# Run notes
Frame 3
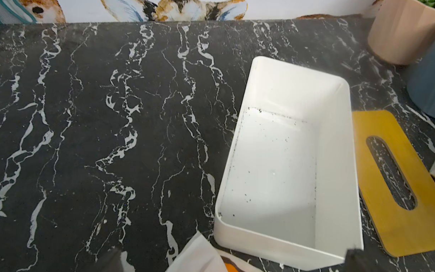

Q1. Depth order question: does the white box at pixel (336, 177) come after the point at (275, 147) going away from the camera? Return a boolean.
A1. False

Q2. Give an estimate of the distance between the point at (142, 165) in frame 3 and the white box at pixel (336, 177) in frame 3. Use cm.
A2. About 23.8 cm

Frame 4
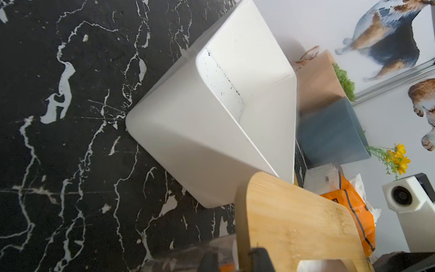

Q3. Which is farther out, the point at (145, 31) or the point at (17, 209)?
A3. The point at (145, 31)

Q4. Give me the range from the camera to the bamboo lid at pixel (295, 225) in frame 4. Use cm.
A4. About 13.0 cm

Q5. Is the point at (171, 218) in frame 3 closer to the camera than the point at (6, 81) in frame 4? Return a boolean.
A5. False

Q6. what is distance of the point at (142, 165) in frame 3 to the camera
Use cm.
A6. About 31.9 cm

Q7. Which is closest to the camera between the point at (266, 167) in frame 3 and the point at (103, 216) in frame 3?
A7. The point at (103, 216) in frame 3

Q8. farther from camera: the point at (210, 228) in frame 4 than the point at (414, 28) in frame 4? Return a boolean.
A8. False

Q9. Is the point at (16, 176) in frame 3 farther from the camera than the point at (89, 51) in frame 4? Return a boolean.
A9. True

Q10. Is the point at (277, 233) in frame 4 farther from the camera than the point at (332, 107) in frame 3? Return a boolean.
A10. False

